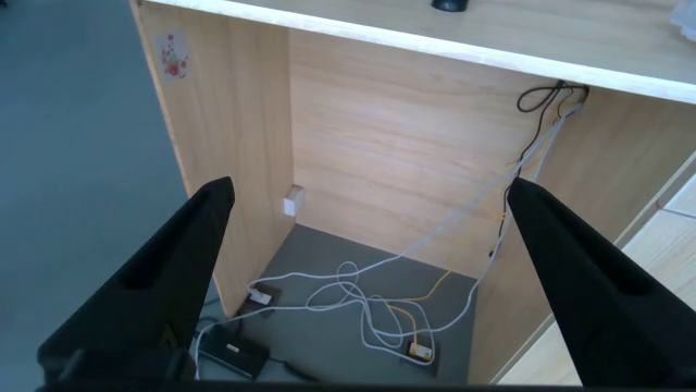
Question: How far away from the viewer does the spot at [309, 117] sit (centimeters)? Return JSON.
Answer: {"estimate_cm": 109.3}

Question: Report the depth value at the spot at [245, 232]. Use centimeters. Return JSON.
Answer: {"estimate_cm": 108.9}

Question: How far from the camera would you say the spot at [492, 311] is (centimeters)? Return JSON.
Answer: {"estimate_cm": 102.5}

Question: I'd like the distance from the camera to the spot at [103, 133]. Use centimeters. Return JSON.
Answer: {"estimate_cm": 151.1}

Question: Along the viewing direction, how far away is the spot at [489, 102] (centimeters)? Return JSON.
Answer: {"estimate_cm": 90.3}

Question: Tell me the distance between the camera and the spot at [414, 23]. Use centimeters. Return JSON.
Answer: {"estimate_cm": 44.2}

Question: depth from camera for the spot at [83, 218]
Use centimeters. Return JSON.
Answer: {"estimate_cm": 133.9}

